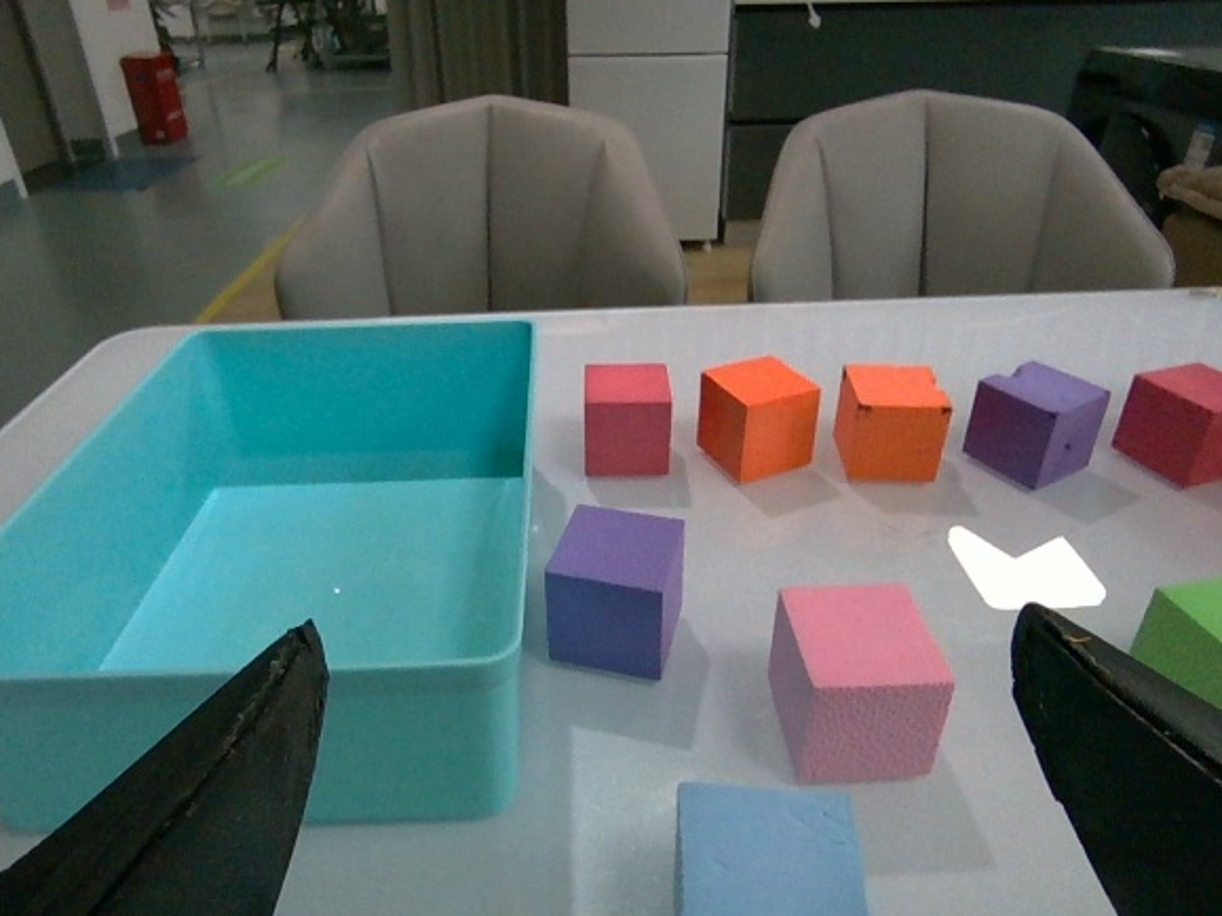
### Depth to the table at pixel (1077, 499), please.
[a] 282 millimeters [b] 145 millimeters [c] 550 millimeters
c

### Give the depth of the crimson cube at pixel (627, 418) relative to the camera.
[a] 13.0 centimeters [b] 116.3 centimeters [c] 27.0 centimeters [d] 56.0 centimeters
d

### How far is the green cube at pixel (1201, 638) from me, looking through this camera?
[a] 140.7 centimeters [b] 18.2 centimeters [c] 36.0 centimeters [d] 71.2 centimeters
c

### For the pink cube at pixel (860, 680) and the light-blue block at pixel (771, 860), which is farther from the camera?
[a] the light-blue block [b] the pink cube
b

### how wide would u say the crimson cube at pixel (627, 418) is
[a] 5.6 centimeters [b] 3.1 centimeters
a

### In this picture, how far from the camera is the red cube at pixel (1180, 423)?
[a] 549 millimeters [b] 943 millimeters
a

